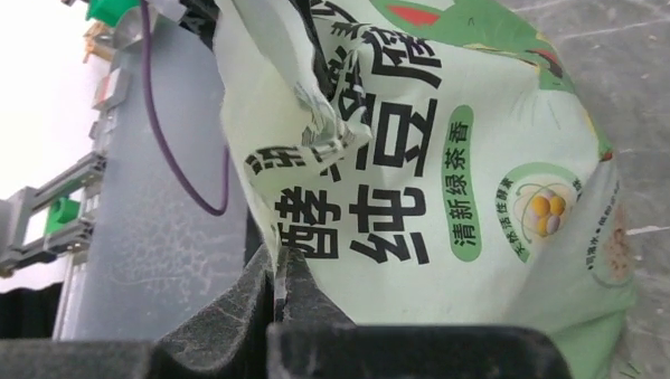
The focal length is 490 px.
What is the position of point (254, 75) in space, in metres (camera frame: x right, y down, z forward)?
(-0.021, -0.030, 0.127)

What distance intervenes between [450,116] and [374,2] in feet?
0.168

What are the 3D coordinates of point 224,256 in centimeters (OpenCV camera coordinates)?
(-11.6, 7.0, 50.1)

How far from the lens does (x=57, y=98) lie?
205.4 cm

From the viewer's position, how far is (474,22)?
0.199 m

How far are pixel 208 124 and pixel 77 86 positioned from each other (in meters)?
1.807

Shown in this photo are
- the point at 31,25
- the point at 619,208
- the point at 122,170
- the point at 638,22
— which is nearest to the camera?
the point at 619,208

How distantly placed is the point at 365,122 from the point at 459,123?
3.8cm

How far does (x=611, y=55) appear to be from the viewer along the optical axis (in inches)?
12.45

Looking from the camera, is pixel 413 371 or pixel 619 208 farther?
pixel 619 208

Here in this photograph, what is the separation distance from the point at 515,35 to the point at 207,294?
400 mm

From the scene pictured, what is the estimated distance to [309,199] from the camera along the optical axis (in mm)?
153

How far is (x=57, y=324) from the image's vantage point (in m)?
0.727

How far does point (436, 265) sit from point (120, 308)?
0.563m

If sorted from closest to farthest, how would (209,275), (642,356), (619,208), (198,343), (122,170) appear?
(198,343) < (619,208) < (642,356) < (209,275) < (122,170)

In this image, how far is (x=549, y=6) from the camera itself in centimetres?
35.5

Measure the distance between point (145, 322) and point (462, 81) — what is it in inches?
20.12

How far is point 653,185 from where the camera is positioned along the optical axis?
0.279 metres

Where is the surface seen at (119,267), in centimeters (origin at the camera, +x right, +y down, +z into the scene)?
(-29.9, 10.8, 65.0)

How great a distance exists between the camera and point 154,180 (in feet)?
2.154

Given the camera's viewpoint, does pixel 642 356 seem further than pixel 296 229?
Yes

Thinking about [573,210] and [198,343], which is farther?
[573,210]

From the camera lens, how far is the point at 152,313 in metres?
0.557
